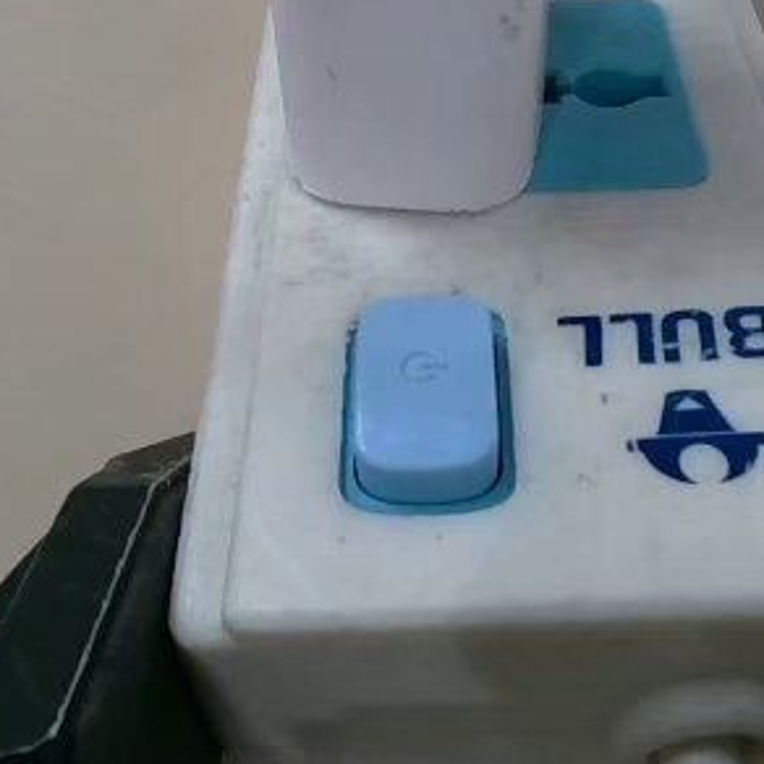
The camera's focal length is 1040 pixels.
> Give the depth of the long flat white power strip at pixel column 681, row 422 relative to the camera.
Roughly 7.8 cm from the viewpoint.
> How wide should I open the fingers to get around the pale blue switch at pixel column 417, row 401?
Around 1.2 cm across.
